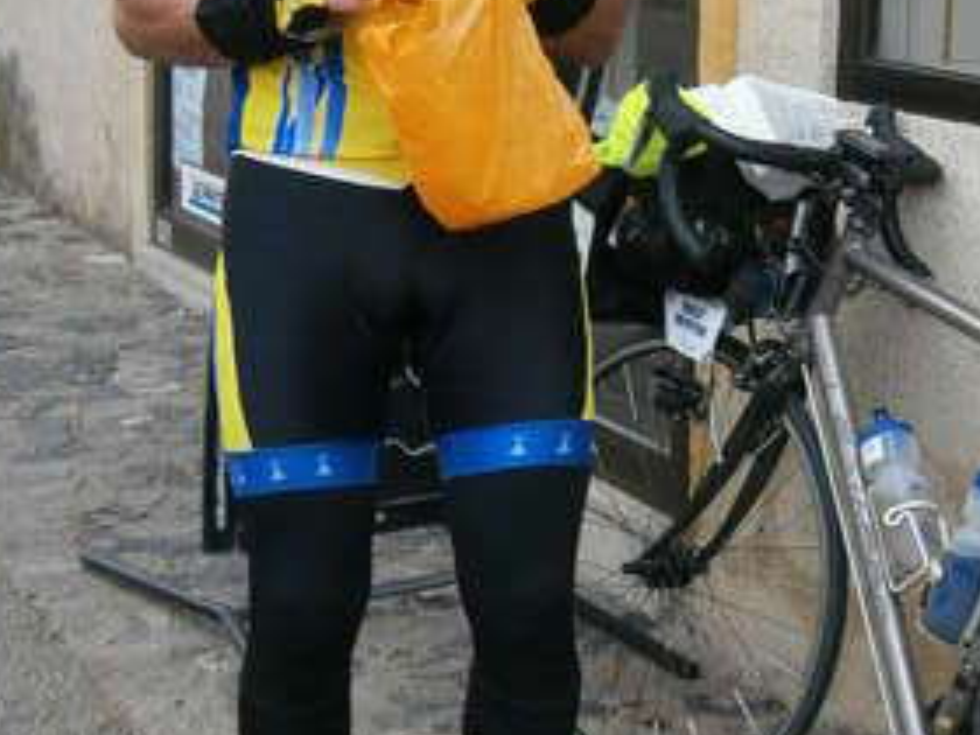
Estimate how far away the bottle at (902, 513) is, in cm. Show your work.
Edge pixels: (879, 409), (926, 586)
True span ≈ 23.4 cm
Apparent span = √((926 - 879)² + (586 - 409)²) = 183 px
Focal length ≈ 2180 px
Depth = focal length · true span / apparent span = 2180 · 23.4 / 183 = 278.8 cm
